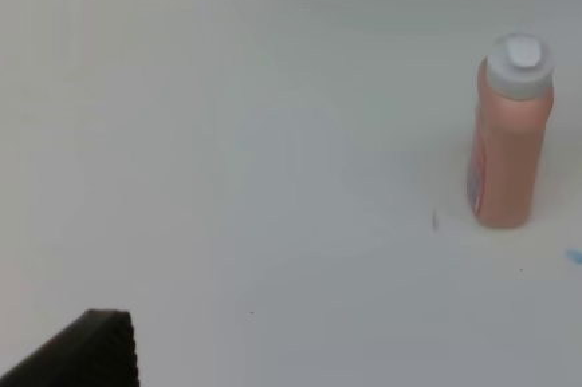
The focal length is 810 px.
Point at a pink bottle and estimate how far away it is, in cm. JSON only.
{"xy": [514, 79], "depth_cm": 34.2}
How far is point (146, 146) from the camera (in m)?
0.462
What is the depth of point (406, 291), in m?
0.406
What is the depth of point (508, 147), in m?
0.367
